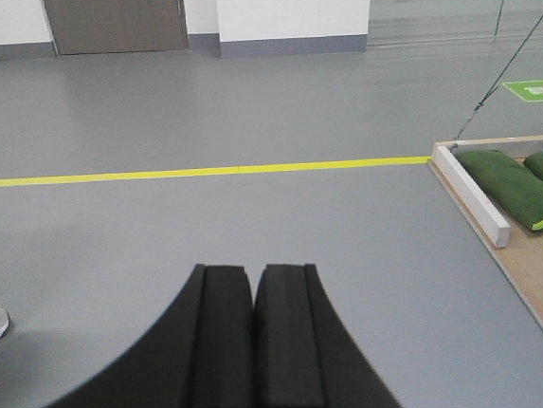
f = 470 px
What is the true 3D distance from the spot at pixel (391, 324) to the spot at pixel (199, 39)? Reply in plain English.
Straight-line distance, the spot at pixel (391, 324) to the spot at pixel (199, 39): 2.53 m.
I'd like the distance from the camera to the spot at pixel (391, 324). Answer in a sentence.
The distance between the lens and the spot at pixel (391, 324) is 1.23 m.
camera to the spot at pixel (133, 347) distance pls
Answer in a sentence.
Relative to the camera, the spot at pixel (133, 347) sits at a depth of 0.10 m.
